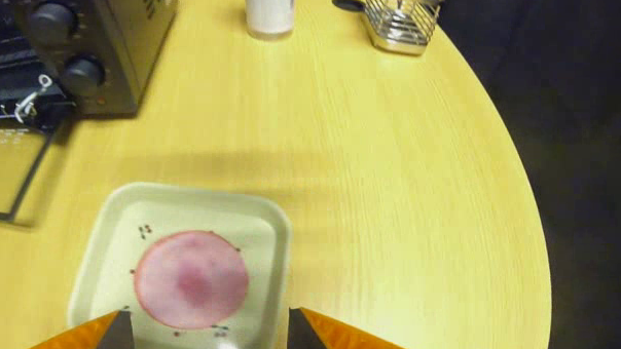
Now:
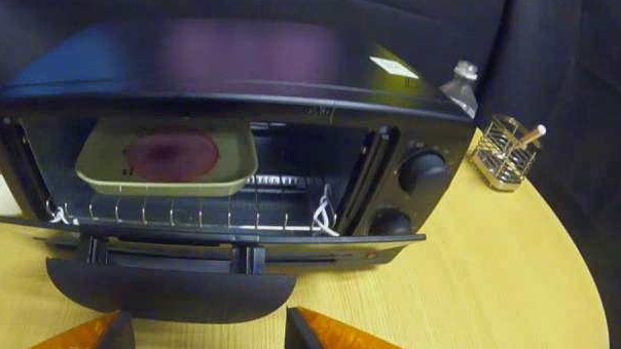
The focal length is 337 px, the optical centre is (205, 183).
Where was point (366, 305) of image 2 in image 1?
[100, 173]
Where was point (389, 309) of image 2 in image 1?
[118, 180]
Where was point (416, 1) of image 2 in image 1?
out of view
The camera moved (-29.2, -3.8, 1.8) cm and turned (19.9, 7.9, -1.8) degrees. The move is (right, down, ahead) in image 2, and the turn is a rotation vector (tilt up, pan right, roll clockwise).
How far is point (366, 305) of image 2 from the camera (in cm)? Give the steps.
Same point in image 1: (100, 173)
Lens distortion: too large to triangulate
Estimated depth: about 26.5 cm
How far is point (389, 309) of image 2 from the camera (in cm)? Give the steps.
Same point in image 1: (118, 180)
Lens distortion: too large to triangulate
Estimated depth: about 25.7 cm
